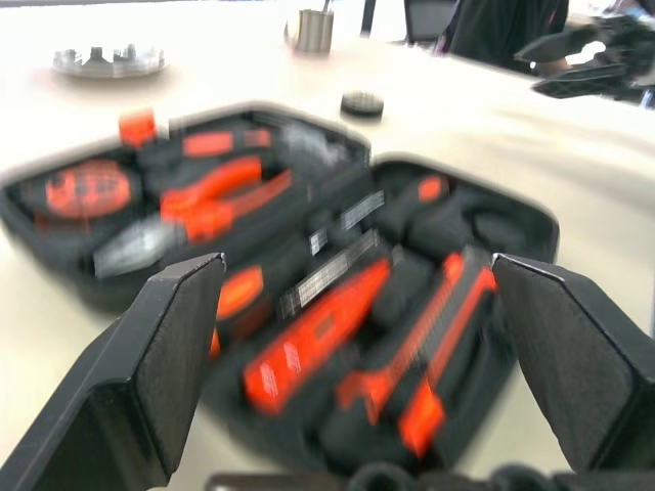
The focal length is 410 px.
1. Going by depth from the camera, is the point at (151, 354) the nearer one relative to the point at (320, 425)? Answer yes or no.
Yes
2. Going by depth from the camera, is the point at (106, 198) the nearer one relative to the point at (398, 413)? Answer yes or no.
No
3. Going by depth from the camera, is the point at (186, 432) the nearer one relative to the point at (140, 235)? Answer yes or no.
Yes
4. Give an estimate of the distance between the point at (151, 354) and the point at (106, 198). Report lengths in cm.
23
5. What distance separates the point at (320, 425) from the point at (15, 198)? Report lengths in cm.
23
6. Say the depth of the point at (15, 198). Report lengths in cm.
25
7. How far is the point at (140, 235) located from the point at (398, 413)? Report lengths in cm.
17
